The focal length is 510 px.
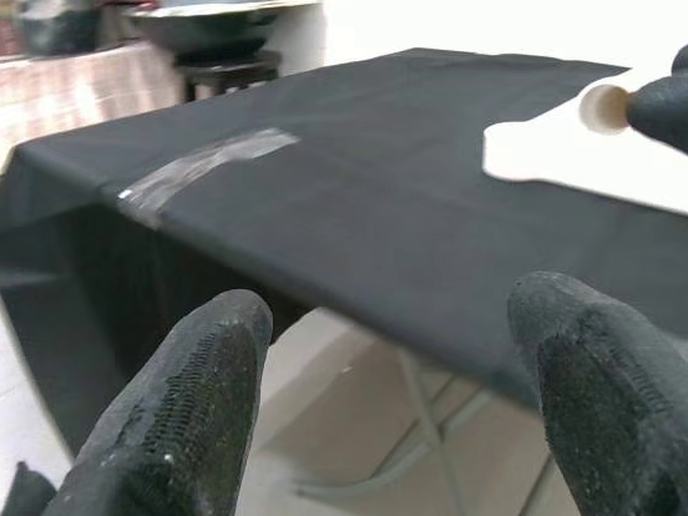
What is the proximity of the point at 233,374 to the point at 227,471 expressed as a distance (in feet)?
0.044

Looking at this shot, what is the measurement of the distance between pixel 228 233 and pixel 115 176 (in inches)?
7.23

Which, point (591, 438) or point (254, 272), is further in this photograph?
point (254, 272)

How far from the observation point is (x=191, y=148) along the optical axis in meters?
0.541

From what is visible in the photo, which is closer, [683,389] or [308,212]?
[683,389]

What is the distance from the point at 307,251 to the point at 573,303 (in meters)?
0.277

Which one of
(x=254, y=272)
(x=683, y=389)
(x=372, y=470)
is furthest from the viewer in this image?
(x=372, y=470)

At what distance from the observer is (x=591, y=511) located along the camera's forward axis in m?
0.069

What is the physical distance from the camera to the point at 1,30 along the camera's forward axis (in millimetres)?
1059

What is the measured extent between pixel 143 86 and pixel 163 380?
139.1 centimetres

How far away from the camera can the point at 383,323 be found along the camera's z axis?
11.58 inches

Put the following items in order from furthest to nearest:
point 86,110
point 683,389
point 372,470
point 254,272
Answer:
point 86,110, point 372,470, point 254,272, point 683,389

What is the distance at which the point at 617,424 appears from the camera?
6.6cm

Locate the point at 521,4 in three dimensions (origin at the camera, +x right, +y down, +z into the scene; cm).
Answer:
(31.4, -44.9, 87.5)

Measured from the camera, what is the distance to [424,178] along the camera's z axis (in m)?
0.449

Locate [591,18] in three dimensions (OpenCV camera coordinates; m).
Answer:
(0.419, -0.407, 0.834)

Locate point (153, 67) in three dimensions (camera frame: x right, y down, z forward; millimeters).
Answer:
(-486, -487, 1297)

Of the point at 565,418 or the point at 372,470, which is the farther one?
the point at 372,470

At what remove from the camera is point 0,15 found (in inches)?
41.29

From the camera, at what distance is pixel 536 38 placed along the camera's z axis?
0.886 metres

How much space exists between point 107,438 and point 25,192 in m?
0.603

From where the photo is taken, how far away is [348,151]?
518mm

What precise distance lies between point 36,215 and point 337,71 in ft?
1.701
